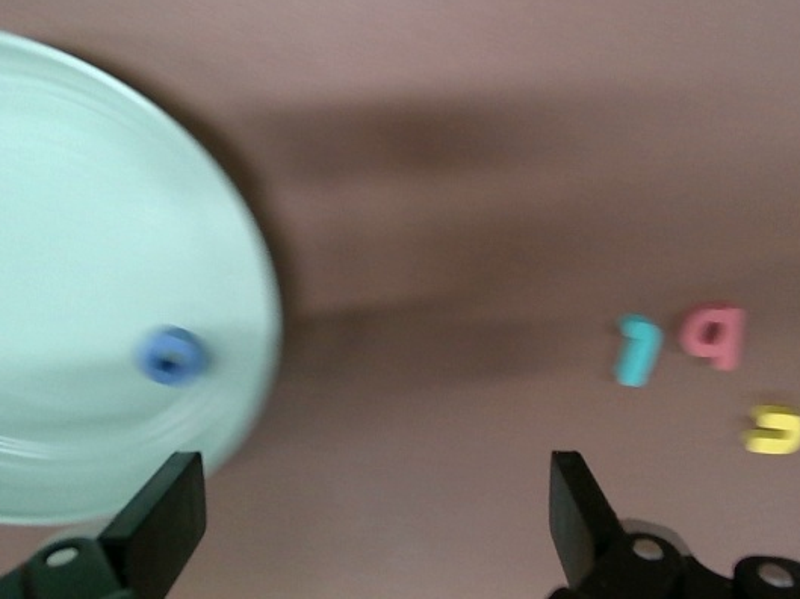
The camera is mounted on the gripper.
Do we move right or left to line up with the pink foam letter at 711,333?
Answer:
right
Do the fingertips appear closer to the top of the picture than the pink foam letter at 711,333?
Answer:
no
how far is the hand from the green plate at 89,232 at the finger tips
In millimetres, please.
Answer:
145 millimetres
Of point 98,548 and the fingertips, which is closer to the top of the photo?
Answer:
the fingertips
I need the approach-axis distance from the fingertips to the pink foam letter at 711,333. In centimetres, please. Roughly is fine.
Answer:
10 centimetres
